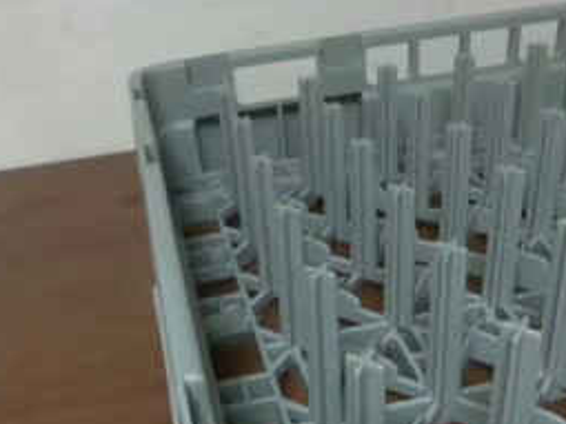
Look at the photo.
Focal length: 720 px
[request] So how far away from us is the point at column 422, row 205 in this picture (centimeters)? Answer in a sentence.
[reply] Seen from the camera, the point at column 422, row 205 lies at a depth of 47.3 cm.
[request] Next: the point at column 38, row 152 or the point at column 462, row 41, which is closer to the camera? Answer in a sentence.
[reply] Weighing the point at column 38, row 152 against the point at column 462, row 41 for camera distance, the nearer is the point at column 462, row 41.
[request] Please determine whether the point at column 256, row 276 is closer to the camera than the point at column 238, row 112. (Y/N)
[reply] Y
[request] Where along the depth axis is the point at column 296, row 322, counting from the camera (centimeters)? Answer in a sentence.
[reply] The range from the camera to the point at column 296, row 322 is 35.1 cm.
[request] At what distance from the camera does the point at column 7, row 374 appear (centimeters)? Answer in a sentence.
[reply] Relative to the camera, the point at column 7, row 374 sits at a depth of 37.0 cm.
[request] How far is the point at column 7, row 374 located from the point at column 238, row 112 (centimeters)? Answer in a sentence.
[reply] The segment joining the point at column 7, row 374 and the point at column 238, row 112 has a length of 23.8 cm.
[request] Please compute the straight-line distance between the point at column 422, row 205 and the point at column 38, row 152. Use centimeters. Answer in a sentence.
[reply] The distance separating the point at column 422, row 205 and the point at column 38, row 152 is roughly 32.1 cm.
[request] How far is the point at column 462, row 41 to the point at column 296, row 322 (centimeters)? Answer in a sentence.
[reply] The distance separating the point at column 462, row 41 and the point at column 296, row 322 is roughly 25.9 cm.
